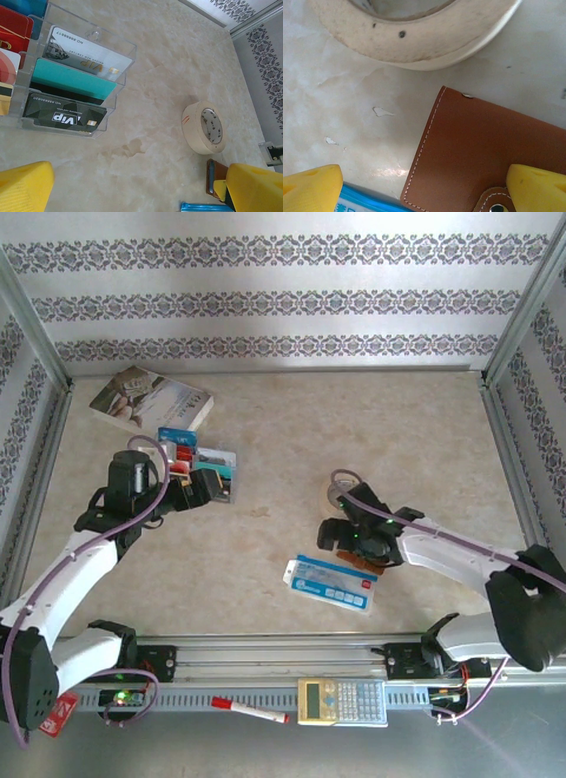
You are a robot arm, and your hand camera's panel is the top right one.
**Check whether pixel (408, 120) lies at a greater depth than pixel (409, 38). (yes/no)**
Yes

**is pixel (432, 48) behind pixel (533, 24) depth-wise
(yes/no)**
No

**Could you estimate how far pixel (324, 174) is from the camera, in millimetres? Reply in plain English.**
78 mm, roughly.

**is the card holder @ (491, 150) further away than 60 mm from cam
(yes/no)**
Yes

